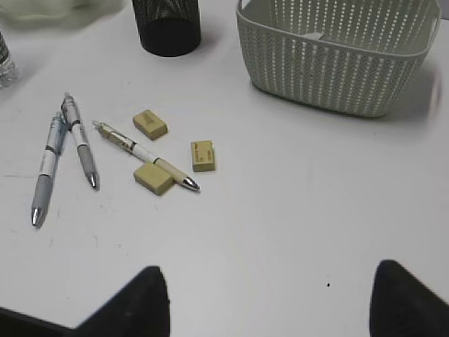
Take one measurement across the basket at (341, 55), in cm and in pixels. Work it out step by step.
True size ≈ 18.9 cm
Opposite edges: (244, 58), (423, 58)
Size in pixels = 423 - 244 = 179 px
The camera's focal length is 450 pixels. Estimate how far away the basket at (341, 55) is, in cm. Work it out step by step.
Depth = focal length * true size / size in pixels = 450 * 18.9 / 179 = 47.5 cm
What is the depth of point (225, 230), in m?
0.407
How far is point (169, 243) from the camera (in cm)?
39.6
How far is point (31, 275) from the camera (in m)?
0.374
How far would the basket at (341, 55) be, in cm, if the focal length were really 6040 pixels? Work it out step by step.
Depth = focal length * true size / size in pixels = 6040 * 18.9 / 179 = 637.7 cm
